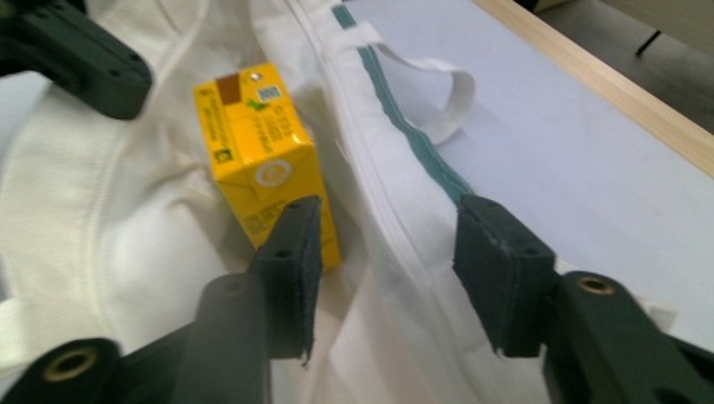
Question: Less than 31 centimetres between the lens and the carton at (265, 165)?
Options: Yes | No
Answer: Yes

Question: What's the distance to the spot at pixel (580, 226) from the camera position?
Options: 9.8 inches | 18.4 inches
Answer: 9.8 inches

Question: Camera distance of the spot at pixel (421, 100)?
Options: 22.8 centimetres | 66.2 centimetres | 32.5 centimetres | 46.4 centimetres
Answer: 32.5 centimetres

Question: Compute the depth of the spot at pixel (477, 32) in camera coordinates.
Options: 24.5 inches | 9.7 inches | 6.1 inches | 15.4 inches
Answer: 15.4 inches

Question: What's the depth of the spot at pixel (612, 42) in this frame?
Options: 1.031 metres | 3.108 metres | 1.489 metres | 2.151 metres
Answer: 1.489 metres

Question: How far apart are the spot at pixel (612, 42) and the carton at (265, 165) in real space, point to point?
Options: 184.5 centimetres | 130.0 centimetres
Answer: 184.5 centimetres

